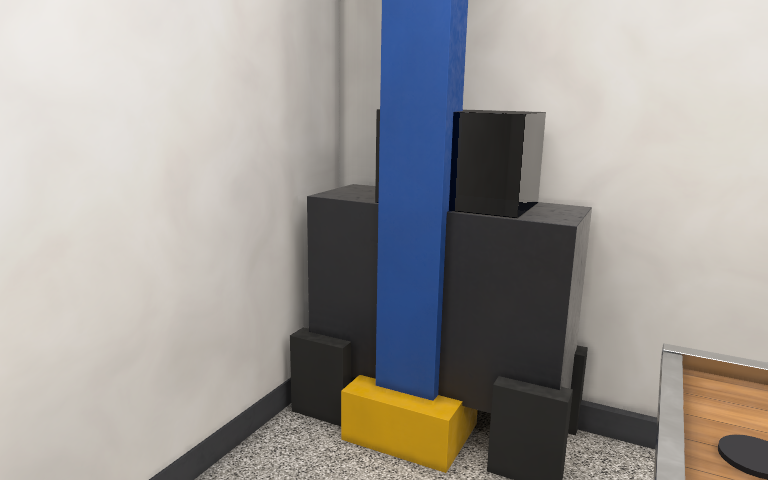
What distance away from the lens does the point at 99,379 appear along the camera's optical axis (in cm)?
164.5

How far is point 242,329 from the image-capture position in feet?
7.227

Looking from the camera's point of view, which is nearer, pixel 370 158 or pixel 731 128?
pixel 731 128

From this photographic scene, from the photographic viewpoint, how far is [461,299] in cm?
209.6

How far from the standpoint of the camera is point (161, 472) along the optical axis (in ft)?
6.239

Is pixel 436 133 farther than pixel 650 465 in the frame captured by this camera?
No

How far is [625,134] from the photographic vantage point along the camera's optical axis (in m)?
2.115

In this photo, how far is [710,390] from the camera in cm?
116.9

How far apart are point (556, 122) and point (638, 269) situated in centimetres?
64.9

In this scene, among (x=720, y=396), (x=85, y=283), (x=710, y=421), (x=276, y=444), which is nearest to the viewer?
(x=710, y=421)

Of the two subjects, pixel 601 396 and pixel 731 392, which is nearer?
pixel 731 392

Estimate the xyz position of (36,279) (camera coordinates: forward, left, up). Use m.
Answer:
(1.439, 0.876, -0.100)

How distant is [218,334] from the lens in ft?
6.830

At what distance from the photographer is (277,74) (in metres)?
2.197

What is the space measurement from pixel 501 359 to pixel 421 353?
0.979ft

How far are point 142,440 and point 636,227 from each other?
1.893 meters

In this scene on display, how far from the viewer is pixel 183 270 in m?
1.886

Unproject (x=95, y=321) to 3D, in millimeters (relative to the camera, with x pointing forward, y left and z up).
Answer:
(1609, 813, -230)

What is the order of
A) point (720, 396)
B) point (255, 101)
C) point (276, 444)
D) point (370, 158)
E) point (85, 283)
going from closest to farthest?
point (720, 396)
point (85, 283)
point (255, 101)
point (276, 444)
point (370, 158)

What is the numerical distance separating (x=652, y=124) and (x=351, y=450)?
1669 mm

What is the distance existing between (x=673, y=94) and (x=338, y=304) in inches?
58.20

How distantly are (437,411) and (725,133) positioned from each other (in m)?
1.412

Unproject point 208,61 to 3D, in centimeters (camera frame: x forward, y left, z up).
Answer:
(186.8, 57.4, 58.4)
